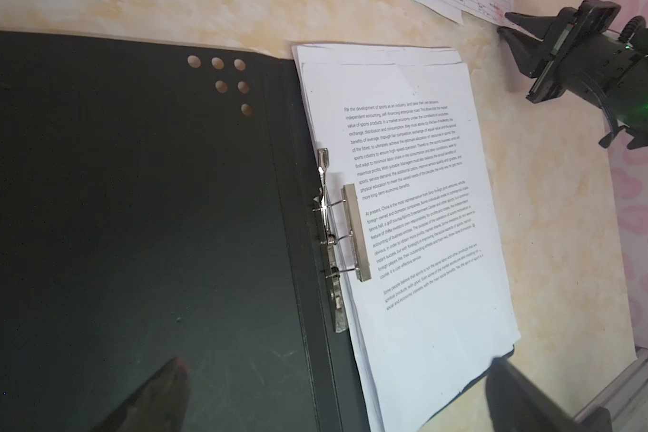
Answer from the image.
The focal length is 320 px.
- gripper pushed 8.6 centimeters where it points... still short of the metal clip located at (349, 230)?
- Yes.
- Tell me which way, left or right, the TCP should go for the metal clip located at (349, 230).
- Right.
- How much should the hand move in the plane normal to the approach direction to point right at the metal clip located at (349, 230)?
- 1.3 centimeters to the right / 4.2 centimeters down.
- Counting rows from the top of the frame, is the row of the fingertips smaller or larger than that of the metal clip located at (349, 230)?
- Larger.
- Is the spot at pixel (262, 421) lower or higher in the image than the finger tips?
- Lower.
